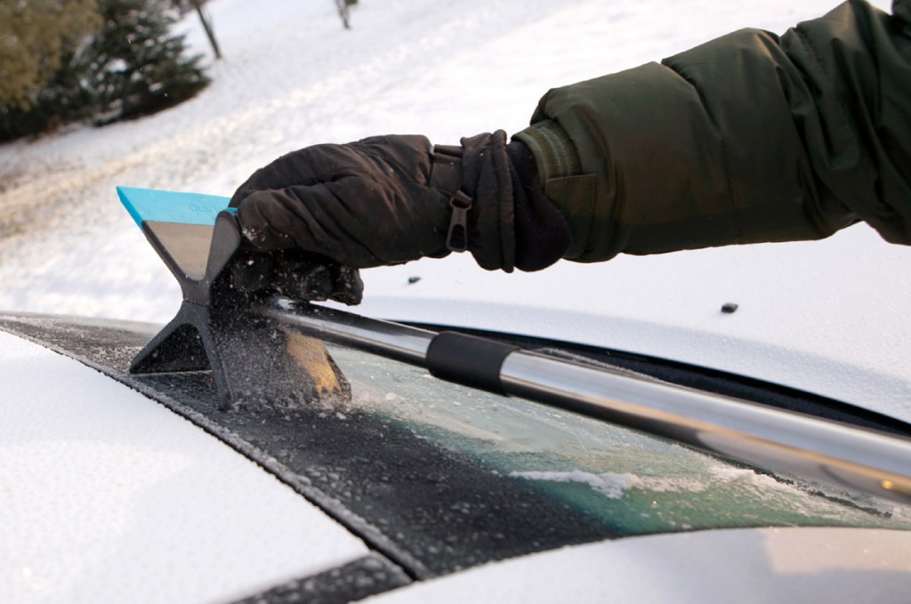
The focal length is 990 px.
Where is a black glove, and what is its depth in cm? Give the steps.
Pixel: (406, 204)
Opposite edges: (233, 198), (561, 215)
Span in pixels = √((561 - 233)² + (215 - 198)²) = 328 px
Real span ≈ 24.3 cm
Distance = focal length × real span / span in pixels = 990 × 24.3 / 328 = 73.3 cm
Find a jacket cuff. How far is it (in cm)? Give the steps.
Pixel: (564, 181)
Opposite edges: (540, 121), (585, 260)
Span in pixels = √((585 - 540)² + (260 - 121)²) = 146 px
Real span ≈ 10.6 cm
Distance = focal length × real span / span in pixels = 990 × 10.6 / 146 = 71.9 cm
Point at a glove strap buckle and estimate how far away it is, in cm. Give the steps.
Pixel: (458, 222)
Opposite edges: (456, 251), (461, 190)
Span in pixels = √((461 - 456)² + (251 - 190)²) = 61 px
Real span ≈ 4.4 cm
Distance = focal length × real span / span in pixels = 990 × 4.4 / 61 = 71.4 cm
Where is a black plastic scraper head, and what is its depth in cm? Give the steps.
Pixel: (223, 312)
Opposite edges: (136, 189), (293, 407)
Span in pixels = √((293 - 136)² + (407 - 189)²) = 269 px
Real span ≈ 20.4 cm
Distance = focal length × real span / span in pixels = 990 × 20.4 / 269 = 75.1 cm
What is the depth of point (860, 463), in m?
0.51
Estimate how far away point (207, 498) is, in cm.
53.1
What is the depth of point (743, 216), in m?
0.72
